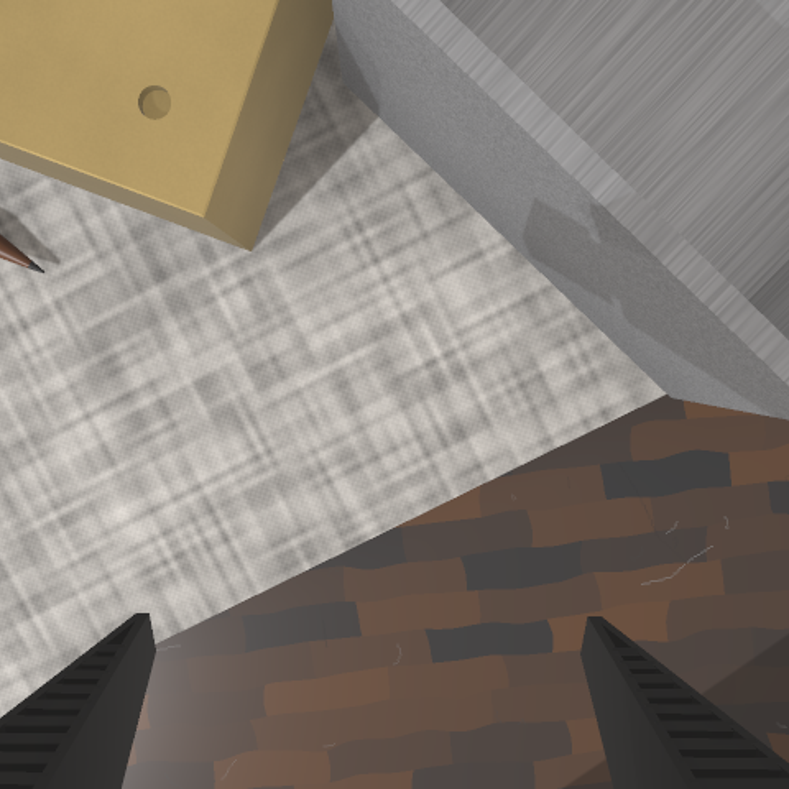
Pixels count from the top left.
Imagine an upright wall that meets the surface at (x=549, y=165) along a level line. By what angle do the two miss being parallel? 1 degree
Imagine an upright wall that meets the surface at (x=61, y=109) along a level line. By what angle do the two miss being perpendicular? 0 degrees
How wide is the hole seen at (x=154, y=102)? 0.8 centimetres
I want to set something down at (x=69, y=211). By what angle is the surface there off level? 0 degrees
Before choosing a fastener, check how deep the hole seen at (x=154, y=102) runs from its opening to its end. 0.3 centimetres
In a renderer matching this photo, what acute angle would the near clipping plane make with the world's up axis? 85 degrees
